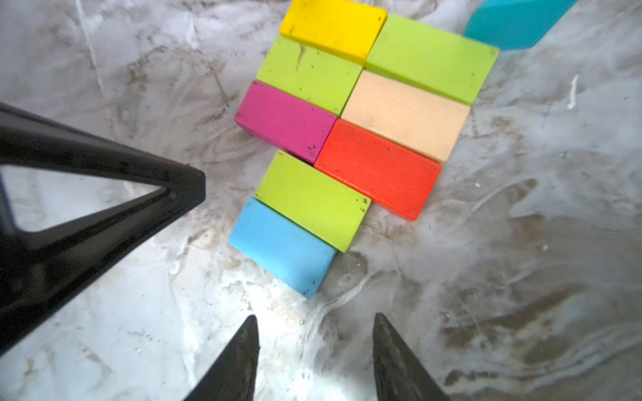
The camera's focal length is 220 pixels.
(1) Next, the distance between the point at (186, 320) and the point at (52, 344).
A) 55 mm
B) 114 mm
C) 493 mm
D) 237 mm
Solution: B)
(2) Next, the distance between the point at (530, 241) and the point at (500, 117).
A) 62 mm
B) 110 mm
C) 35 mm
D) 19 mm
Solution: A)
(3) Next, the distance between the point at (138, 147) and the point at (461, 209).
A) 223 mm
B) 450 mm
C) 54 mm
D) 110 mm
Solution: A)
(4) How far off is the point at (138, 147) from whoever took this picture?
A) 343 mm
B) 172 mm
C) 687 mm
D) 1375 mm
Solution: B)
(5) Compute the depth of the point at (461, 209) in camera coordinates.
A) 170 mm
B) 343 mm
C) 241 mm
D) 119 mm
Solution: D)
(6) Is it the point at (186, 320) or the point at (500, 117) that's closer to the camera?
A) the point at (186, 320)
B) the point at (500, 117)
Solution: B)
